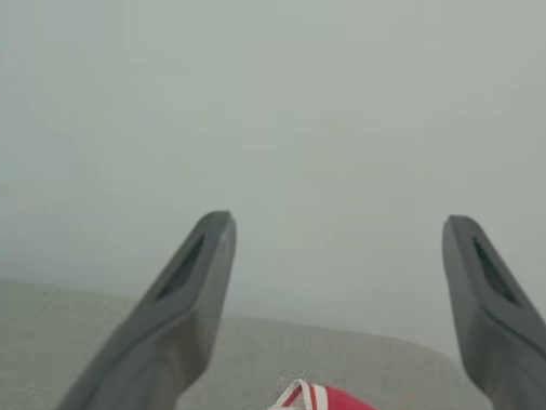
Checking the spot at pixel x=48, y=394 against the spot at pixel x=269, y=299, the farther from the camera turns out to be the spot at pixel x=269, y=299.
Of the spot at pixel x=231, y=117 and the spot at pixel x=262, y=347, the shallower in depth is the spot at pixel x=262, y=347.
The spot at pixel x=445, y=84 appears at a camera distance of 54.9cm.
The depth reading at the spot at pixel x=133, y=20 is 51.1cm.
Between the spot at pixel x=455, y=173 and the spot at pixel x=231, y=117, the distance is 26.1cm.
